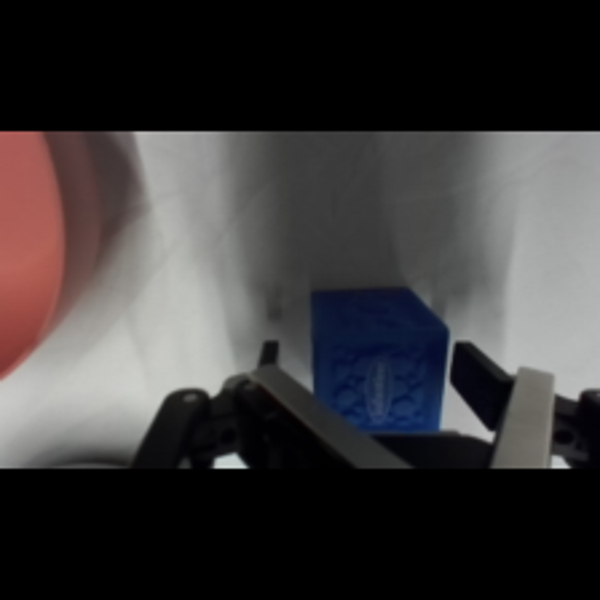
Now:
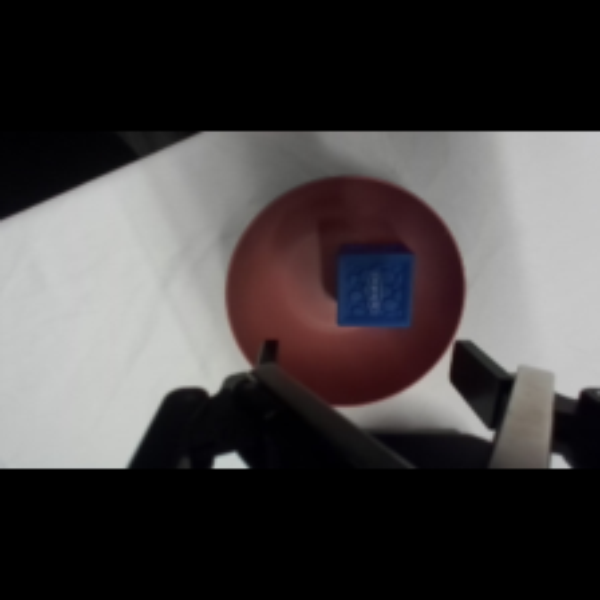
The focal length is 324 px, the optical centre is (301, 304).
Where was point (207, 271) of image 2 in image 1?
out of view
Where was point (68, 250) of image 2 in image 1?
out of view
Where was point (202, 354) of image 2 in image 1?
out of view
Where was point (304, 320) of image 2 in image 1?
out of view
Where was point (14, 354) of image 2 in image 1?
out of view
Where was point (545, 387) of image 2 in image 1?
on the gripper
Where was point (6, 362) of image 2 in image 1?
out of view
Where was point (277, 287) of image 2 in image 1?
out of view
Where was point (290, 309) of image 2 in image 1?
out of view
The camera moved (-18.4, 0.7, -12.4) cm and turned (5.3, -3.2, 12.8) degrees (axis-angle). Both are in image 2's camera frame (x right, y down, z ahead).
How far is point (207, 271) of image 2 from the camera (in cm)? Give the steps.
Same point in image 1: out of view, so can't triangulate
Depth ≈ 28.6 cm
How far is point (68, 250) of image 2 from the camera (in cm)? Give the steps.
Same point in image 1: out of view, so can't triangulate
Depth ≈ 28.2 cm
